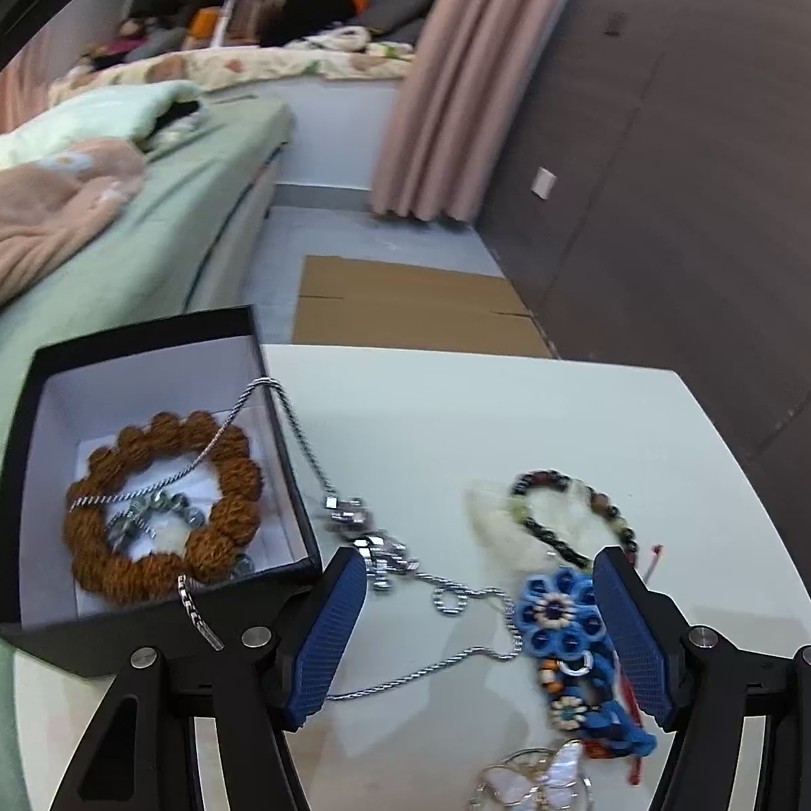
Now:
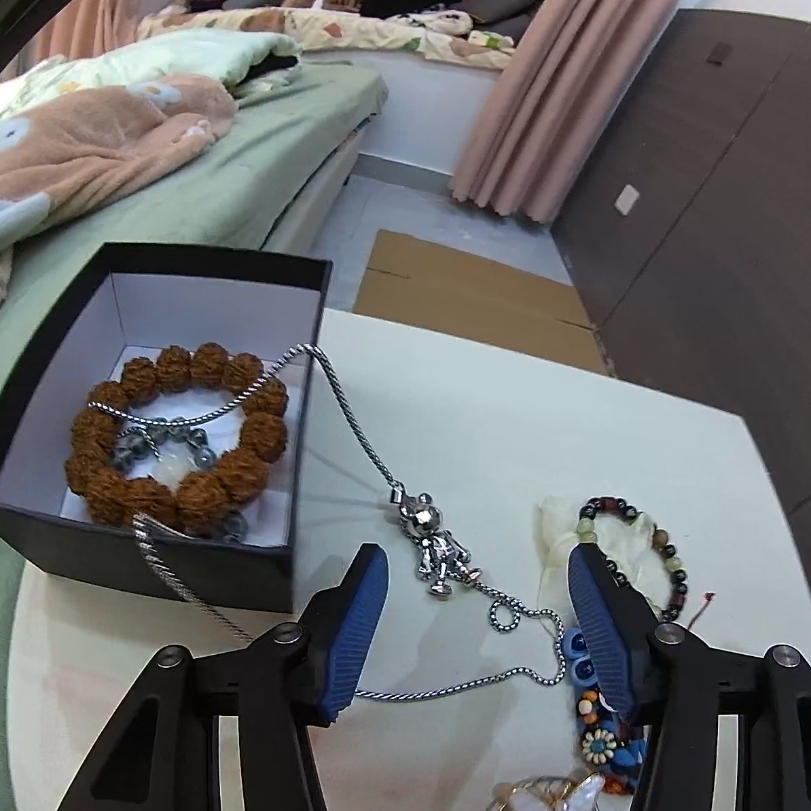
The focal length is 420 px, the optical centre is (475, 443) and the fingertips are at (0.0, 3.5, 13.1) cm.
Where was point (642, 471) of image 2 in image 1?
[585, 442]
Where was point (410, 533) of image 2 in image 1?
[346, 536]
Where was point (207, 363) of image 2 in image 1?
[165, 431]
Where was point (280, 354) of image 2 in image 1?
[231, 402]
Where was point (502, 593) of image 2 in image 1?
[445, 579]
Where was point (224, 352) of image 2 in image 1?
[176, 418]
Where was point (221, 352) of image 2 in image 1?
[173, 418]
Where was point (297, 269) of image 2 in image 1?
[223, 321]
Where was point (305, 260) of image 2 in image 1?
[229, 310]
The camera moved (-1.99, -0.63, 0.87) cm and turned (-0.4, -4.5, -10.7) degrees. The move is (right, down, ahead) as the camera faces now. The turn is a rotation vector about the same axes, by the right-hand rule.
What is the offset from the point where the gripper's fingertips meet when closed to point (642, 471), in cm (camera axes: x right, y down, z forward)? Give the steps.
In image 1: (585, 442)
Lens distortion: too large to triangulate
Estimated depth ≈ 22.7 cm
Right of the camera ≈ 9.6 cm
Down from the camera ≈ 1.6 cm
Offset = (right, down, depth) - fingertips = (9.6, 1.6, 22.7) - (0.0, 3.5, 13.1) = (9.6, -1.9, 9.6) cm
Would the fingertips close on that exact spot? no
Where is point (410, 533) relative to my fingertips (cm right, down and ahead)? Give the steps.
In image 1: (346, 536)
Lens distortion: too large to triangulate
Estimated depth ≈ 15.5 cm
Right of the camera = (x - centre x) * depth / focal length = (410 - 475) * 15.5 / 420 = -2.4 cm
Down from the camera = (y - centre y) * depth / focal length = (533 - 443) * 15.5 / 420 = 3.3 cm
Offset = (right, down, depth) - fingertips = (-2.4, 3.3, 15.5) - (0.0, 3.5, 13.1) = (-2.4, -0.2, 2.4) cm
Would the fingertips close on that exact spot? no
